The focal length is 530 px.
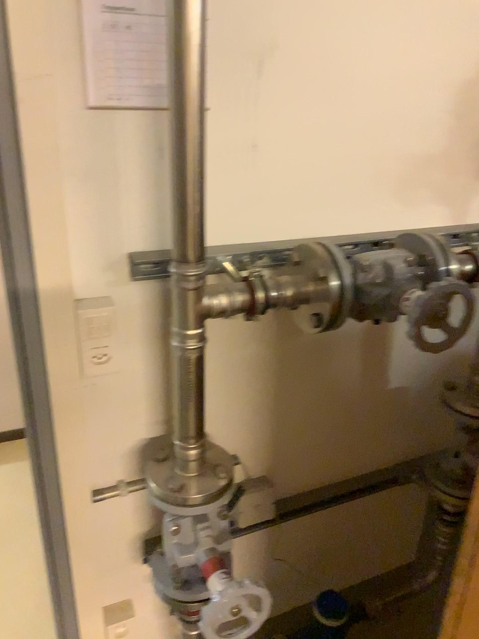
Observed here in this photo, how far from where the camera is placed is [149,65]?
2.89 ft

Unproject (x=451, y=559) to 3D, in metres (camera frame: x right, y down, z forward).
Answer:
(0.55, 0.64, 1.38)

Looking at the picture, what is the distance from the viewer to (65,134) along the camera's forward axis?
866mm

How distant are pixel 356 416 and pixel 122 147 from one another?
90 centimetres

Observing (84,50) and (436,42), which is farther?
(436,42)

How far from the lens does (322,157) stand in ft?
3.54

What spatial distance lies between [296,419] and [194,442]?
1.43 feet

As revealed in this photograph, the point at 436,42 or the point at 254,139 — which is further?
the point at 436,42

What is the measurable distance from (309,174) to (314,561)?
3.68ft

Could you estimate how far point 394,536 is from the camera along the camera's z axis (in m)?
1.70

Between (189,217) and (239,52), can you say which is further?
(239,52)

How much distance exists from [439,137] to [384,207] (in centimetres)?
19

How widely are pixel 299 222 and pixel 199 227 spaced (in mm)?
371

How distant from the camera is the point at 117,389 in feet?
3.54

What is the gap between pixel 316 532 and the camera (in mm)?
1521

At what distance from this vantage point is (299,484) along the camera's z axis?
4.62 feet

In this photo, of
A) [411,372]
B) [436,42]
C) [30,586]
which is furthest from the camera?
[30,586]

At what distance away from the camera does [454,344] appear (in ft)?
4.70

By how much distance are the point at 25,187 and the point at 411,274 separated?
2.18 feet

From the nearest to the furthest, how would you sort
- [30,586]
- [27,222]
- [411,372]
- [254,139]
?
[27,222], [254,139], [411,372], [30,586]

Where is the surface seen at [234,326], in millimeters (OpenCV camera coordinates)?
(-9, 31, 1138)

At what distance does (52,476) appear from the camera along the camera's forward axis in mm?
1065

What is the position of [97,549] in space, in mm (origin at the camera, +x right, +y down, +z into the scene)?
(-314, 527, 1185)
